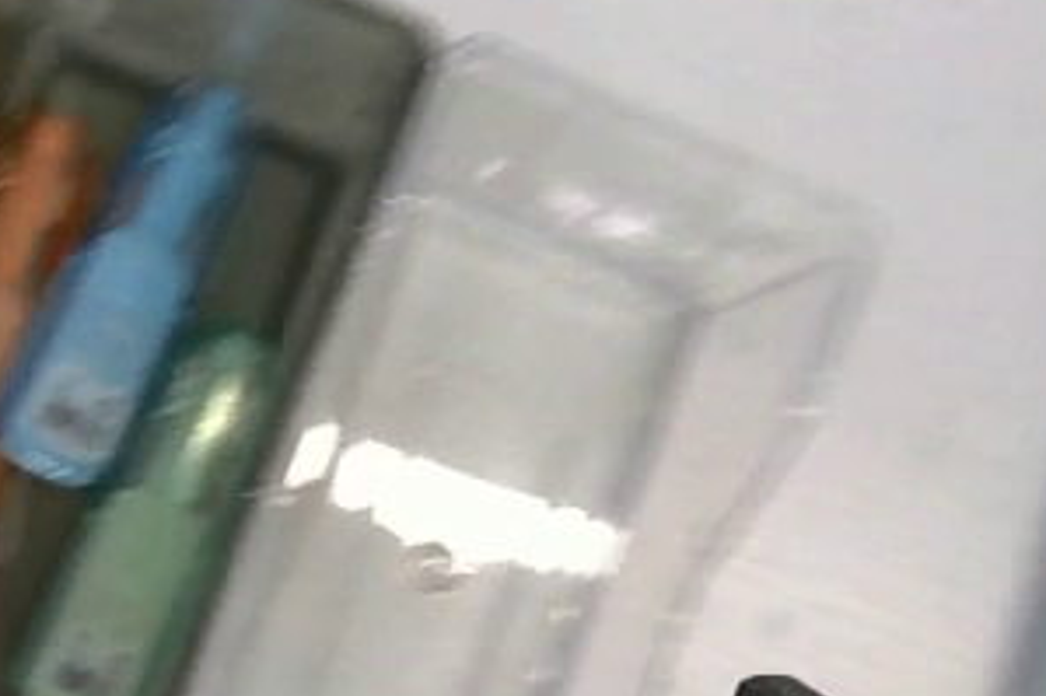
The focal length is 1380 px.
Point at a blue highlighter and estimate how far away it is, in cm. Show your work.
Position in the image: (92, 351)
Endpoints: (31, 474), (225, 87)
Span in the image = √((225 − 31)² + (474 − 87)²) = 433 px
Real span ≈ 8.6 cm
Depth = focal length × real span ÷ span in the image = 1380 × 8.6 ÷ 433 = 27.4 cm
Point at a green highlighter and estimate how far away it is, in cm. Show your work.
Position in the image: (110, 638)
Endpoints: (97, 507), (209, 564)
Span in the image = √((209 − 97)² + (564 − 507)²) = 126 px
Real span ≈ 2.4 cm
Depth = focal length × real span ÷ span in the image = 1380 × 2.4 ÷ 126 = 26.3 cm
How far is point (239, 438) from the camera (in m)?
0.272
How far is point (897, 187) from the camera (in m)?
0.302
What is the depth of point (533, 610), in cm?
29.1
